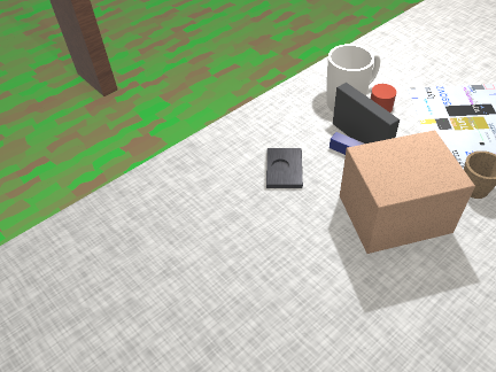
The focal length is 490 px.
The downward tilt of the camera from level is 47 degrees.
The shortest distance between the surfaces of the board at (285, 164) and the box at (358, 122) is 8.1 cm.
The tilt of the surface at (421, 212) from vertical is 0 degrees.
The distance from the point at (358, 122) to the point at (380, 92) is 9.4 cm.
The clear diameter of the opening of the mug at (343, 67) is 6.4 cm.
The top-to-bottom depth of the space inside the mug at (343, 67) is 8.1 cm.
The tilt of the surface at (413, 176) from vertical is 90 degrees.
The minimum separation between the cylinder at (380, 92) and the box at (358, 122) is 5.3 cm.
